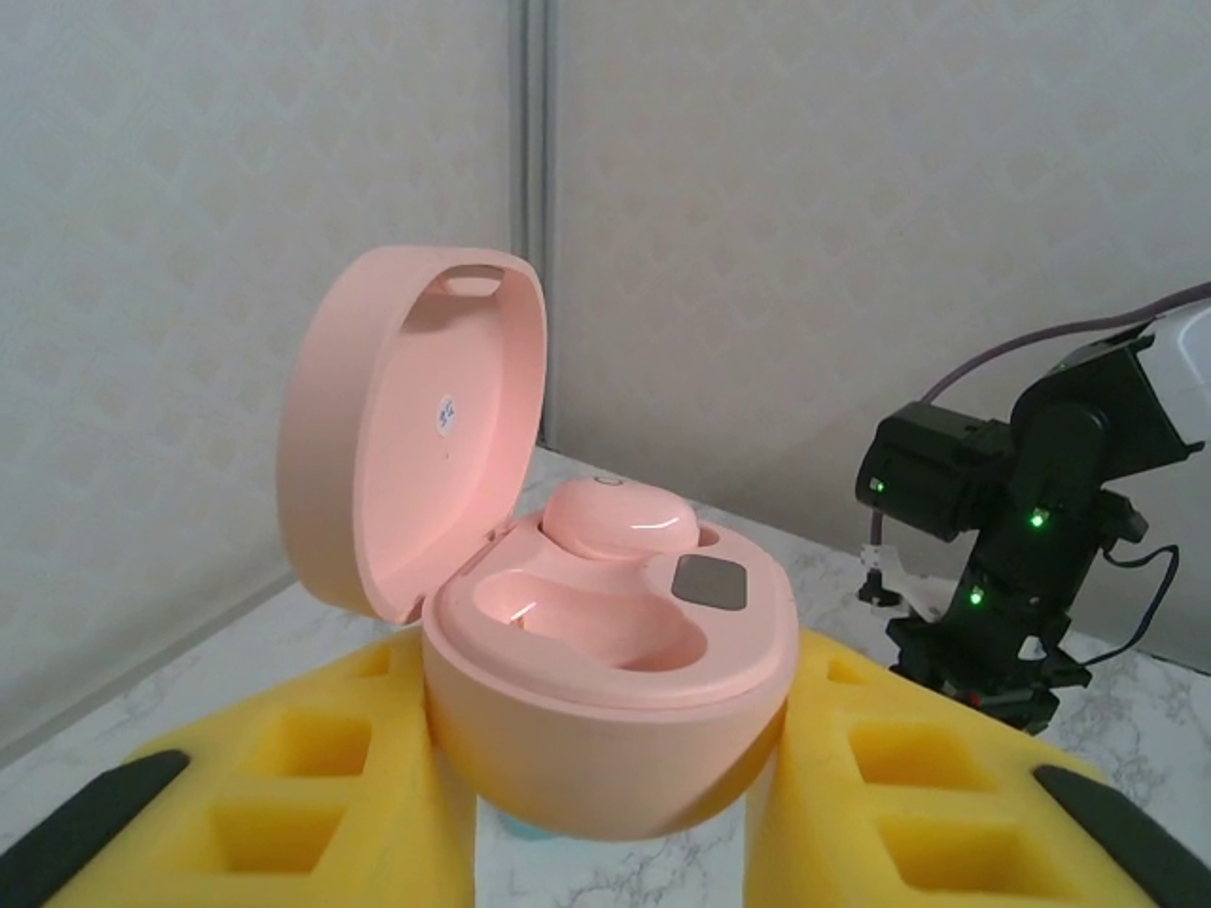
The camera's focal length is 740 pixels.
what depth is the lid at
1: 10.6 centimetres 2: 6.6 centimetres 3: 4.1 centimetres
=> 1: 10.6 centimetres
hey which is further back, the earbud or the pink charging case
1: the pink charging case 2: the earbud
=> 2: the earbud
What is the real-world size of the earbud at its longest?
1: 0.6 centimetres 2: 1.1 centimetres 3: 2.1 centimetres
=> 3: 2.1 centimetres
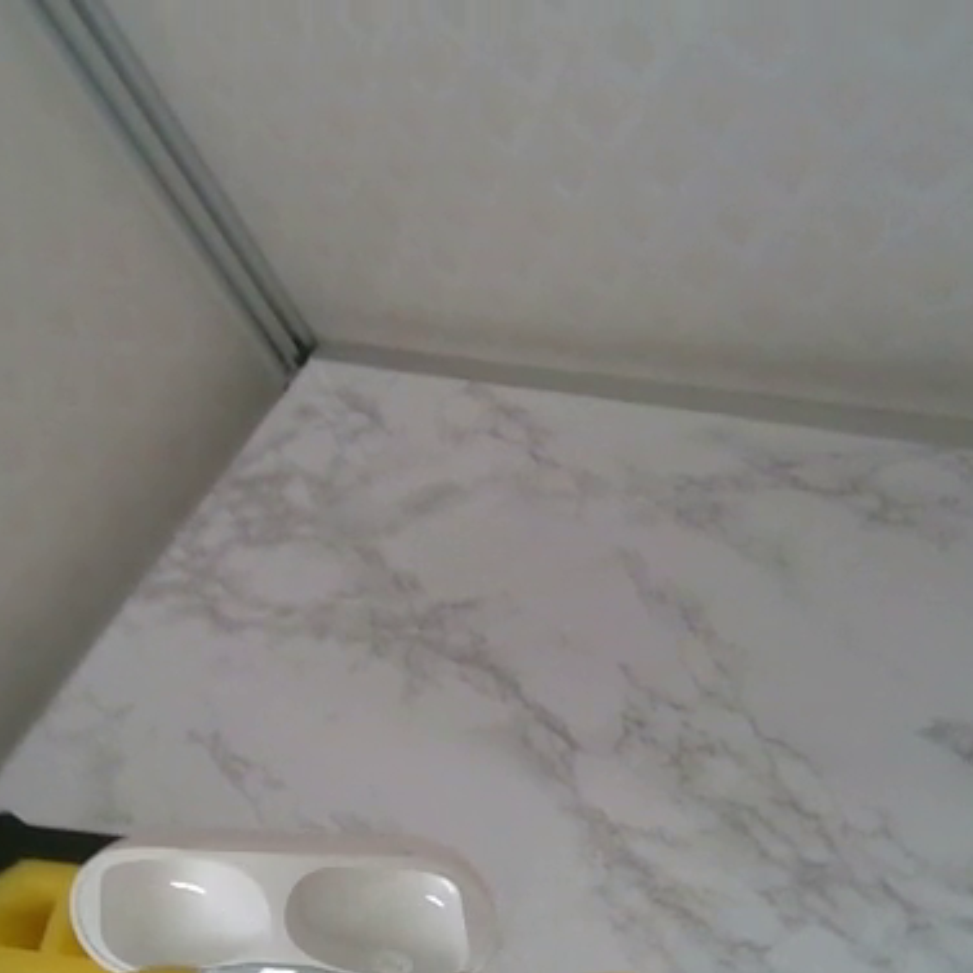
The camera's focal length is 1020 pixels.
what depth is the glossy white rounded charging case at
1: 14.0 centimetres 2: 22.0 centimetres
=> 1: 14.0 centimetres
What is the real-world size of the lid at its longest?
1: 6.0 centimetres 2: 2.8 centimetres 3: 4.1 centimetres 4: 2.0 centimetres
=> 1: 6.0 centimetres
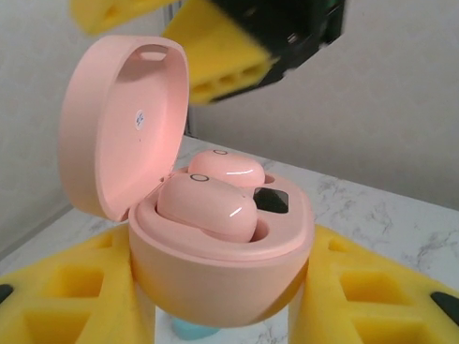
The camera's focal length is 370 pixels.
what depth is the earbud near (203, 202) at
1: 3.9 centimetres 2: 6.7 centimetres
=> 2: 6.7 centimetres
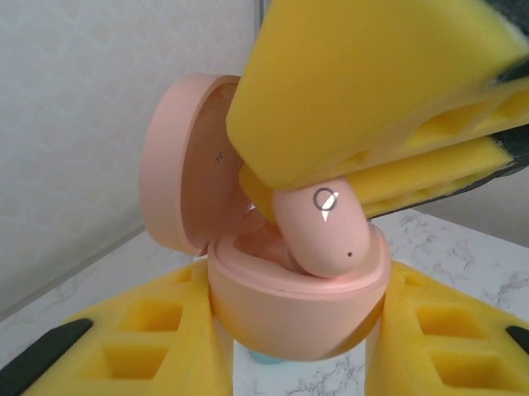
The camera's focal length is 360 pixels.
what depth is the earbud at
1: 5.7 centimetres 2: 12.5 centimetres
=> 1: 5.7 centimetres
